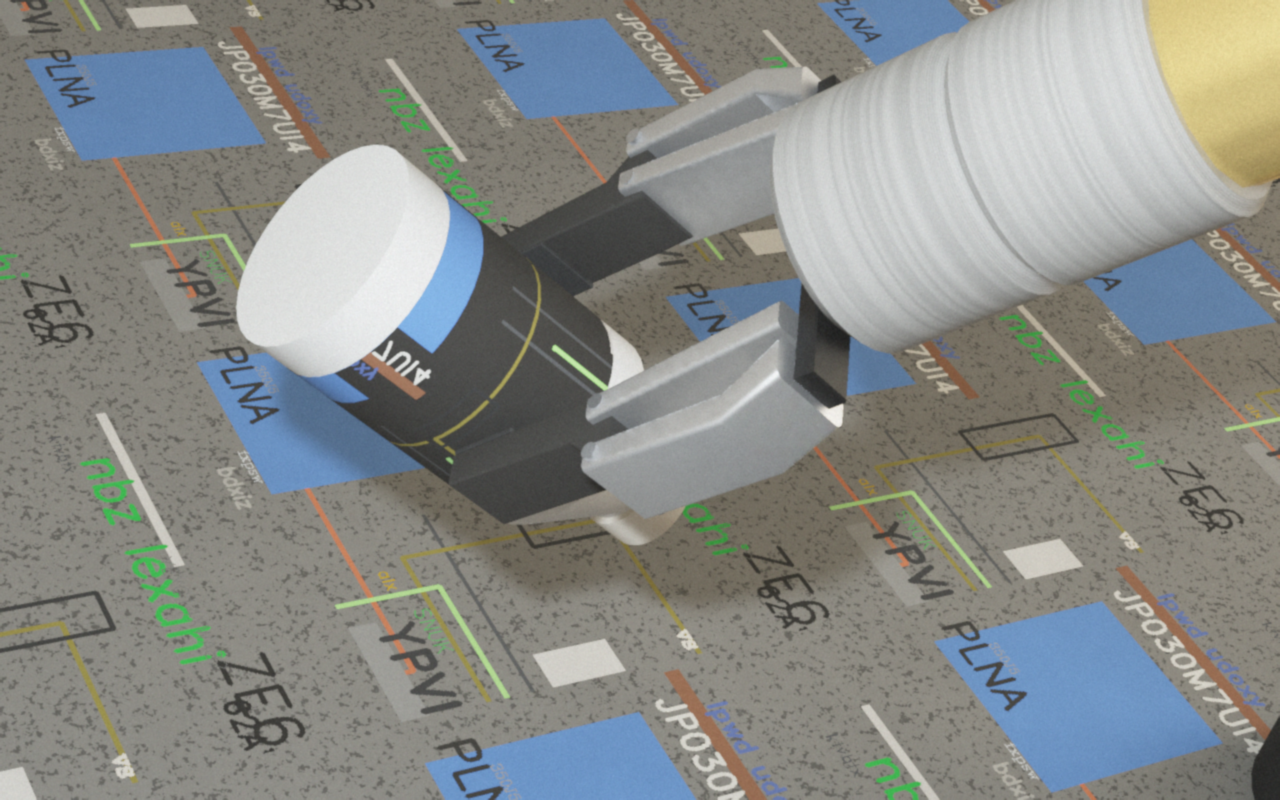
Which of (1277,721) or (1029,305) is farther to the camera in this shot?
(1029,305)

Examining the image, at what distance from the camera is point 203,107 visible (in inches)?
43.75

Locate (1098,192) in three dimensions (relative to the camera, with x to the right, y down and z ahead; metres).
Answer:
(0.101, -0.045, 0.535)

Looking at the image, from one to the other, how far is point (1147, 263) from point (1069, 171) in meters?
0.68

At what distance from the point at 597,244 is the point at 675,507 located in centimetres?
9.4

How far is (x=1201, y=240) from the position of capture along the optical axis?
4.035 ft

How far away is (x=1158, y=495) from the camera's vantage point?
1.05 meters

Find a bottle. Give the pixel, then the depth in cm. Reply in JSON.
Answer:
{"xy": [427, 321], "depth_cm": 61.5}

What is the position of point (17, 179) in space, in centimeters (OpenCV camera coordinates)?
(-26.5, -9.4, 103.6)

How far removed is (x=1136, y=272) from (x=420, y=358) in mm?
648

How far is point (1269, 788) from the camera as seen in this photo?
903 millimetres

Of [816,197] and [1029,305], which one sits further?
[1029,305]

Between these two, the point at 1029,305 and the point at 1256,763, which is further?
the point at 1029,305

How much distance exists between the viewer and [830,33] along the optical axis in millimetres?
1306

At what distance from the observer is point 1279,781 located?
2.943 feet

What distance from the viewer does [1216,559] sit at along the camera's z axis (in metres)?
1.03

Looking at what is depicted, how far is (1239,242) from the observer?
1.24 metres

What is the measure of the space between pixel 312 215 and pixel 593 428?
9.8cm
